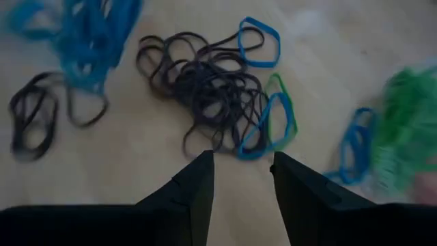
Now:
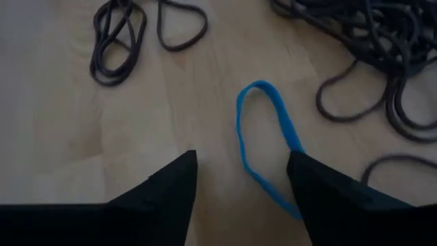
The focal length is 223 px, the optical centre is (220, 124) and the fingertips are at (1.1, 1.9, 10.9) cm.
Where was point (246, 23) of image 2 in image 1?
[135, 101]
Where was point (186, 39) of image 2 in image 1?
[91, 117]
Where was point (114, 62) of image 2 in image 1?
[33, 141]
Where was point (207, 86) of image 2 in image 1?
[110, 150]
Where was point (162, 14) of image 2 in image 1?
[71, 97]
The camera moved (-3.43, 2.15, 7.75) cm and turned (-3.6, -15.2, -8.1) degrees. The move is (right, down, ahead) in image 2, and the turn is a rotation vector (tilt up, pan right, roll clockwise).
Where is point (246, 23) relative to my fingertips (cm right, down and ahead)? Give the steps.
Match in image 1: (135, 101)
Lens distortion: small
Corrected for the turn = (135, 101) rotated by (3.6, 15.2, 8.1) degrees = (202, 81)
Shift in y = 81 - 23 = 58 px
Pixels from centre = 81 - 124 = -43 px
Depth = (focal length × move down - pixels from centre × move ahead) / shift = (223 × 2.15 - (-43) × 7.75) / 58 = (479.45 - (-333.25)) / 58 = 812.7 / 58 = 14.0 cm
Right of the camera = (x - centre x) × depth / focal length = (246 - 220) × 14.0 / 223 = 1.6 cm
Down from the camera = (y - centre y) × depth / focal length = (23 - 124) × 14.0 / 223 = -6.3 cm
From the fingertips = (right, down, depth) - fingertips = (1.6, -6.3, 14.0) - (1.1, 1.9, 10.9) = (0.5, -8.2, 3.1) cm
Would the fingertips close on that exact spot? no
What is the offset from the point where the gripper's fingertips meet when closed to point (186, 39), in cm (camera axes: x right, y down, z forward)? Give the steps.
Match in image 1: (91, 117)
Lens distortion: small
Corrected for the turn = (91, 117) rotated by (3.6, 15.2, 8.1) degrees = (163, 92)
Shift in y = 92 - 39 = 53 px
Pixels from centre = 92 - 124 = -32 px
Depth = (focal length × move down - pixels from centre × move ahead) / shift = (223 × 2.15 - (-32) × 7.75) / 53 = (479.45 - (-248)) / 53 = 727.45 / 53 = 13.7 cm
Right of the camera = (x - centre x) × depth / focal length = (186 - 220) × 13.7 / 223 = -2.1 cm
Down from the camera = (y - centre y) × depth / focal length = (39 - 124) × 13.7 / 223 = -5.2 cm
From the fingertips = (right, down, depth) - fingertips = (-2.1, -5.2, 13.7) - (1.1, 1.9, 10.9) = (-3.2, -7.1, 2.8) cm
Would the fingertips close on that exact spot? no
